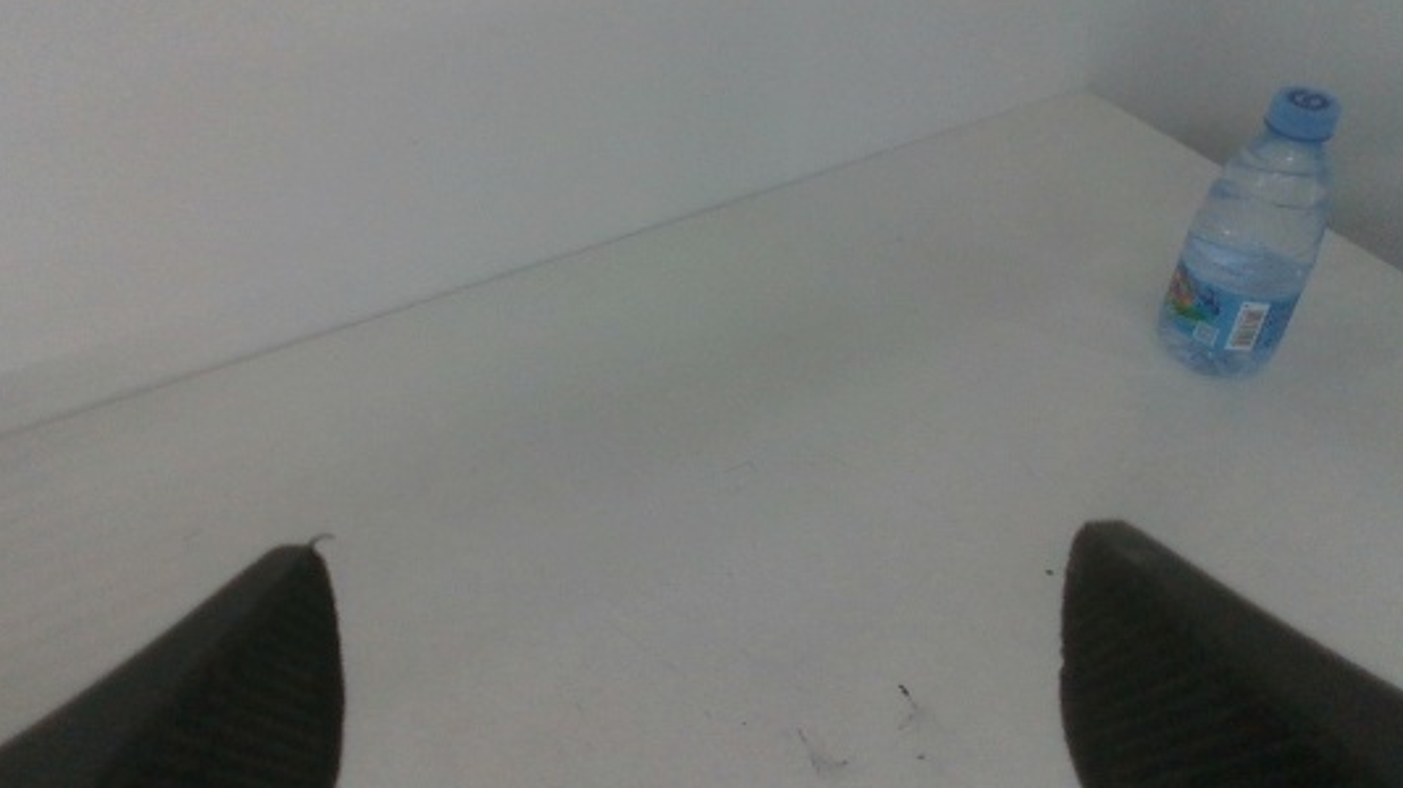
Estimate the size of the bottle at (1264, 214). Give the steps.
Physical size ≈ 16.1 cm
Opposite edges: (1198, 371), (1317, 90)
Size in pixels = √((1317 - 1198)² + (371 - 90)²) = 305 px
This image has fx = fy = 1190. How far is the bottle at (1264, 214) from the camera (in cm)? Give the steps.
Depth = focal length × physical size / size in pixels = 1190 × 16.1 / 305 = 62.8 cm
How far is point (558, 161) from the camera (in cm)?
70.8
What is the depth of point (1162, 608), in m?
0.096
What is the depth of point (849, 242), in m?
0.763
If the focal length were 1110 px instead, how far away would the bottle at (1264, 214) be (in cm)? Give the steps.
Depth = focal length × physical size / size in pixels = 1110 × 16.1 / 305 = 58.6 cm
